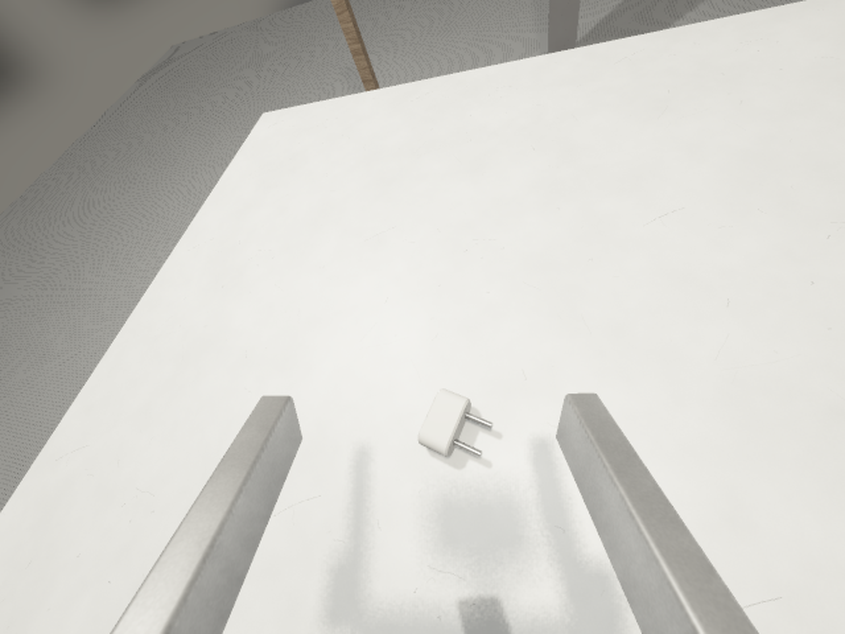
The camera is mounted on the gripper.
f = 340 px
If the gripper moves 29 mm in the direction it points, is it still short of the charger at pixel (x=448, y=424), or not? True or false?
True.
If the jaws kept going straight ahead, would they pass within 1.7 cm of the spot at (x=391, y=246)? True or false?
False.
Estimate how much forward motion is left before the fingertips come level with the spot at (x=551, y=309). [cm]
13.3
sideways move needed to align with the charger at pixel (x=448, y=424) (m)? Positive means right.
0.014
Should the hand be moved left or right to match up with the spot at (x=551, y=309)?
right
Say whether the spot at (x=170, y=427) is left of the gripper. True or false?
True.
